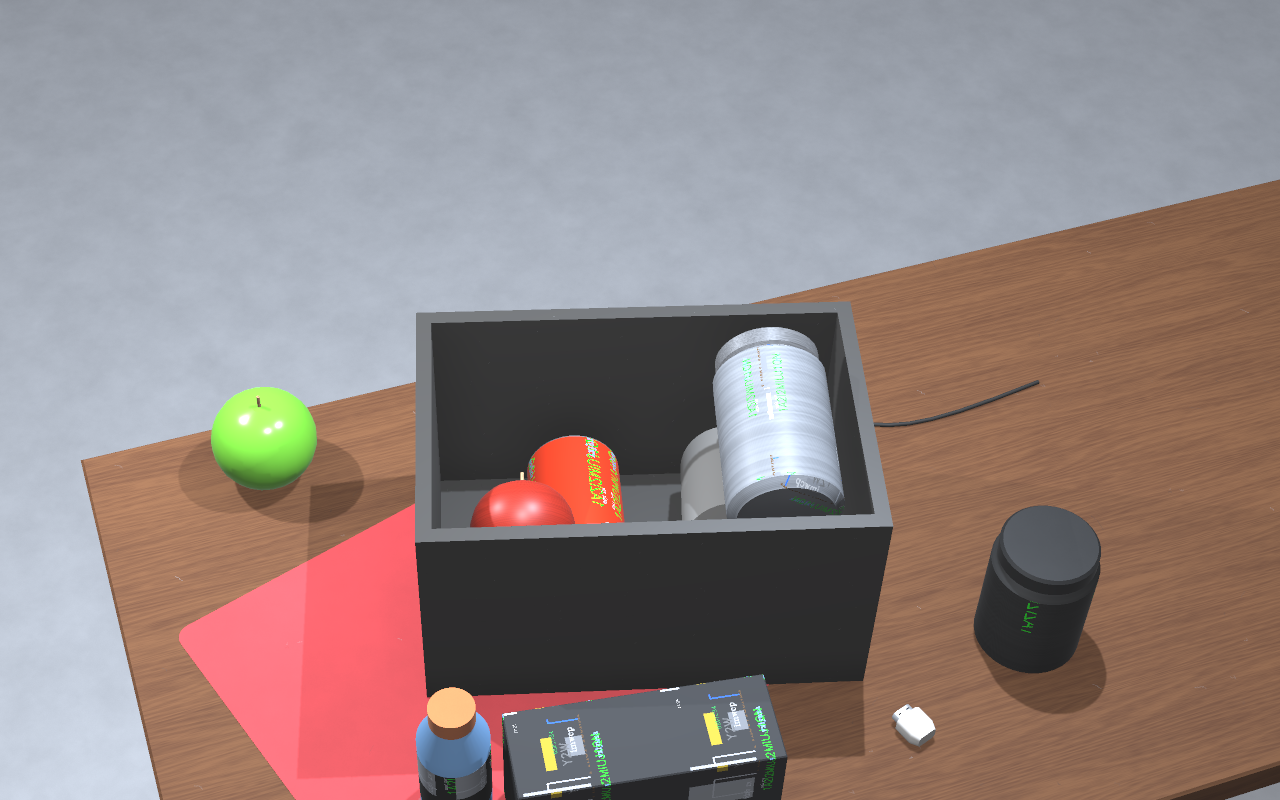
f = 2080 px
what depth is the jar at <1037, 589> at
No need to be exact.
Answer: 1.4 metres.
Which of the spot at pixel <1239, 99> and the plug at <914, 725> is at the front, depth-wise?
Answer: The plug at <914, 725>.
Nearer to camera: the spot at pixel <407, 342>, or the spot at pixel <646, 785>?
Answer: The spot at pixel <646, 785>.
Report the depth value at the bottle at <454, 749>. No need to be exact.
Answer: 1.3 metres.
